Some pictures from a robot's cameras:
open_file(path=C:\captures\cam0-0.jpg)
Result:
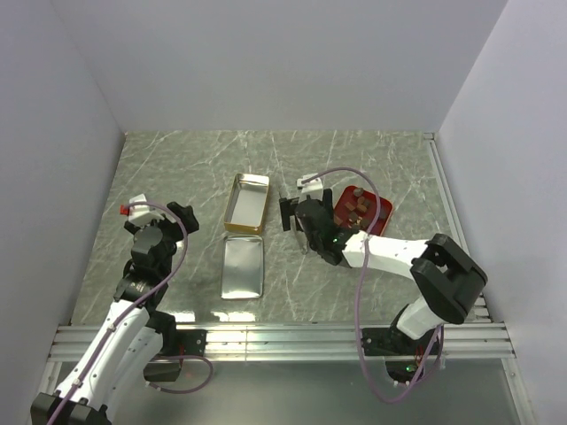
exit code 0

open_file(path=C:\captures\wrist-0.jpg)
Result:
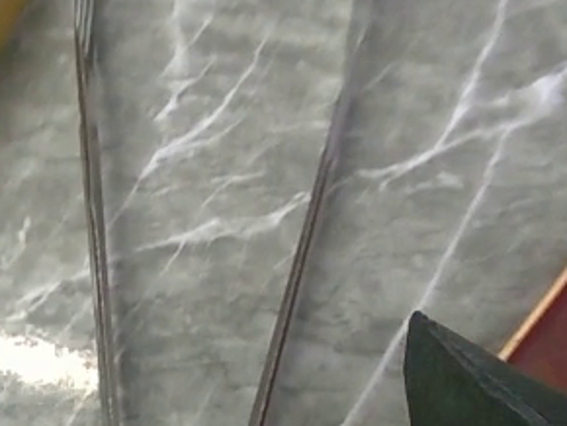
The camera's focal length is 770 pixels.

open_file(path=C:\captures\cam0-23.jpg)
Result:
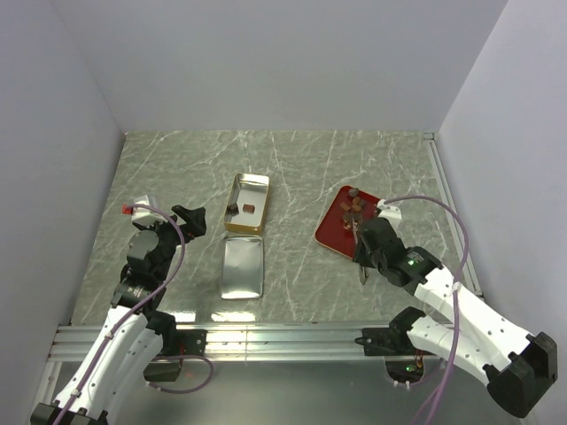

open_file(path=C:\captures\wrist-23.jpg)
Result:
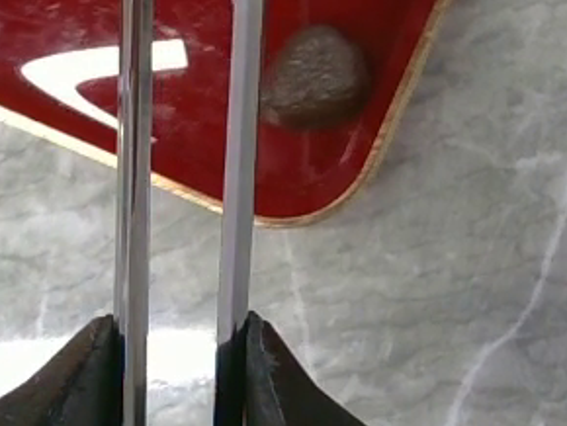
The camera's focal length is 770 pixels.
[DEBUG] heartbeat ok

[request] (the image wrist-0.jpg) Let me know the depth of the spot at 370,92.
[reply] It's about 11.7 inches away.
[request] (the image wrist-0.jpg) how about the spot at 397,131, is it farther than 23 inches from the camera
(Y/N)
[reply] N
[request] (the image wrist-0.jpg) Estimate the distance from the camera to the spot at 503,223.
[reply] Estimated at 11.3 inches.
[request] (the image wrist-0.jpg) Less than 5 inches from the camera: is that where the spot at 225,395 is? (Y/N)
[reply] N
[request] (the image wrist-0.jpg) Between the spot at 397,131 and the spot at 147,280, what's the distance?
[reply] About 4.3 inches.
